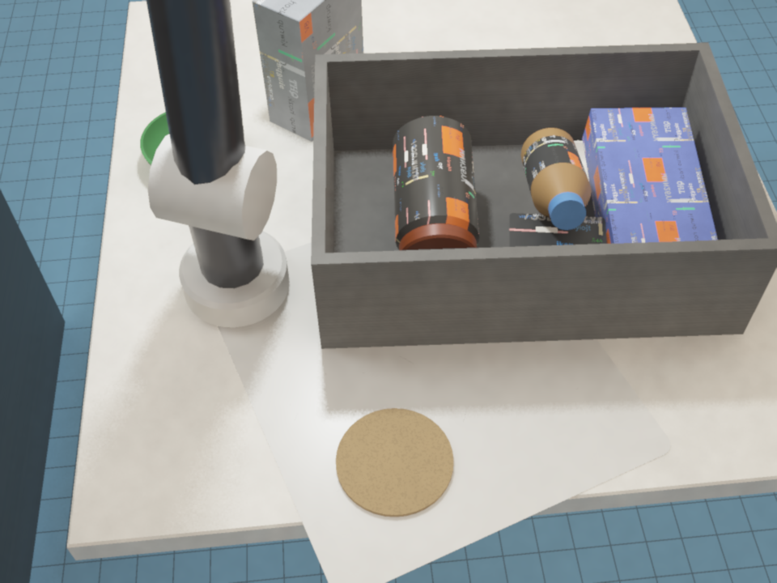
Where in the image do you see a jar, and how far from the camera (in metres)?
[434, 185], 0.830 metres

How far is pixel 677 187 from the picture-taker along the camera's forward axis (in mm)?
847

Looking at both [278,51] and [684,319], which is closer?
[684,319]

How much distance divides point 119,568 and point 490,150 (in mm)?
857

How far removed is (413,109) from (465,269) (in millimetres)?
256

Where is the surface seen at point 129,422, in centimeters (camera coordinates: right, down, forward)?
(-22.0, 11.1, 80.2)

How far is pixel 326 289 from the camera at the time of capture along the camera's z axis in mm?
776

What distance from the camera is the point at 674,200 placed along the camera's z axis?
0.84 m

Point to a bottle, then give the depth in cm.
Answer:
(556, 177), 81.2 cm

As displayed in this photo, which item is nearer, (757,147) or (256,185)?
(256,185)

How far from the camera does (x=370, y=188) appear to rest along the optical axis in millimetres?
960

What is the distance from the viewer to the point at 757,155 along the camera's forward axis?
6.253 ft

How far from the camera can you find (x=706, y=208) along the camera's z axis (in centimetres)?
83.5

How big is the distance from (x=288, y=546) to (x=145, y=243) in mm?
659

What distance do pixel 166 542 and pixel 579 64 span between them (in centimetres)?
57.7

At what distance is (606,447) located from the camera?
2.564 ft

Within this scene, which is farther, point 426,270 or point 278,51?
point 278,51

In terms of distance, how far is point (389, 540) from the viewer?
73.5 cm

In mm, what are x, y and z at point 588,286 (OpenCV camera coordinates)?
(166, -4, 784)
